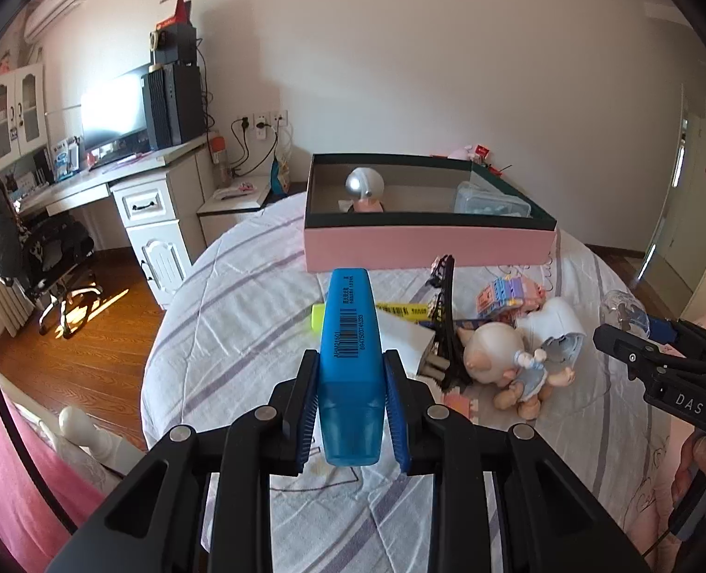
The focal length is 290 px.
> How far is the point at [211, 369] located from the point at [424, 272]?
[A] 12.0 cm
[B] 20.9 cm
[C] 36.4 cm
[B] 20.9 cm
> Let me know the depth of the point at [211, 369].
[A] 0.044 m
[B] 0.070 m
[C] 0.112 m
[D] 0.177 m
[D] 0.177 m
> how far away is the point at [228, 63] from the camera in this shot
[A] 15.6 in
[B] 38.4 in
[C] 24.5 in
[B] 38.4 in
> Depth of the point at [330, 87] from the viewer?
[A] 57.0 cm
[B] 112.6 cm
[B] 112.6 cm
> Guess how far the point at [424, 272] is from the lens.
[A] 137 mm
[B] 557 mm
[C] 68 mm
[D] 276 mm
[D] 276 mm
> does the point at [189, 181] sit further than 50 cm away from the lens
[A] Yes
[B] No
[A] Yes
